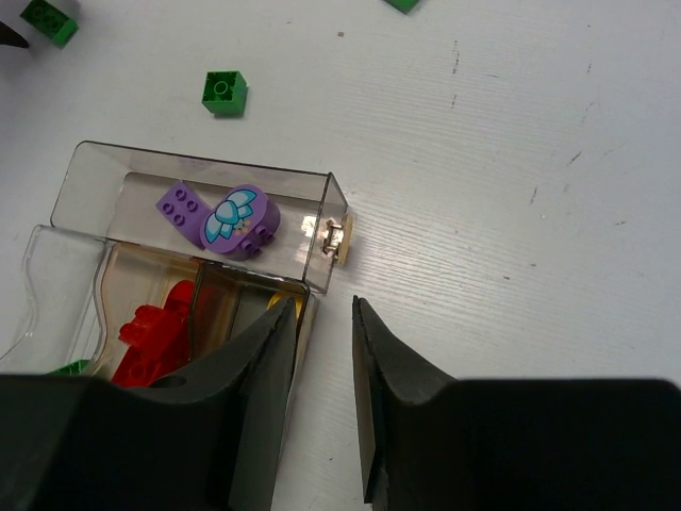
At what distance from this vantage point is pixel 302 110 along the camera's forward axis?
1.244 ft

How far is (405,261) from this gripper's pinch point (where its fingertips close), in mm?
193

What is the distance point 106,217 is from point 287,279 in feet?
0.743

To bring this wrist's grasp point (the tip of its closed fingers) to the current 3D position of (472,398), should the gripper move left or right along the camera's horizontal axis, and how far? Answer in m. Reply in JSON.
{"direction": "right", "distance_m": 0.017}

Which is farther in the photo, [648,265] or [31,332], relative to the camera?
[31,332]

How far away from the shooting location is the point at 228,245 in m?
0.329

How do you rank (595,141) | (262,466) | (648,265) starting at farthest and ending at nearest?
(595,141) → (648,265) → (262,466)

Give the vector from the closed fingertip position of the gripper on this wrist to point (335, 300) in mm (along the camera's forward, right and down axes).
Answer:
(188, 2, 15)

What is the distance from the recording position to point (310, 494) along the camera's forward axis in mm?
310

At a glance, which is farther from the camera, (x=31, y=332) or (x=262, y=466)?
(x=31, y=332)

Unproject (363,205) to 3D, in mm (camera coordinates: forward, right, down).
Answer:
(349, 19, -47)

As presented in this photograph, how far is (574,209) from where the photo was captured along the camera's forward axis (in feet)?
1.036

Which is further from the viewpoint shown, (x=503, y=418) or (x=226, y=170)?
(x=226, y=170)

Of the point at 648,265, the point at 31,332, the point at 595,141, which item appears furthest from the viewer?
the point at 31,332

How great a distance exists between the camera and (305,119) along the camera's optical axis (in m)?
0.376

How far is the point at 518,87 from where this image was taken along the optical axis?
1.129 ft

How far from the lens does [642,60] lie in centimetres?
32.9

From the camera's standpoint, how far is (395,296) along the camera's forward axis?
328 millimetres

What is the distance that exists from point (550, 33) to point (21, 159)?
1.728 feet

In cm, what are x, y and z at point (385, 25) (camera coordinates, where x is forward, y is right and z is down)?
(38.1, 4.1, -21.8)

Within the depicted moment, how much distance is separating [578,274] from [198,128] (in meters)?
0.353

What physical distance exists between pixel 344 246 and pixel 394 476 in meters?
0.252

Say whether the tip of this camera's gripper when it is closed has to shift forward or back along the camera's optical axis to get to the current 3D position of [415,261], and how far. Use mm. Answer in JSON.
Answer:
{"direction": "forward", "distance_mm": 182}

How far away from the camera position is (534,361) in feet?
0.981

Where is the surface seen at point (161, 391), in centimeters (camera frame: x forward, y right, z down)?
(6.9, -3.0, 2.2)

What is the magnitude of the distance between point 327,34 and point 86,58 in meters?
0.267

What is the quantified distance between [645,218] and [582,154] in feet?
0.216
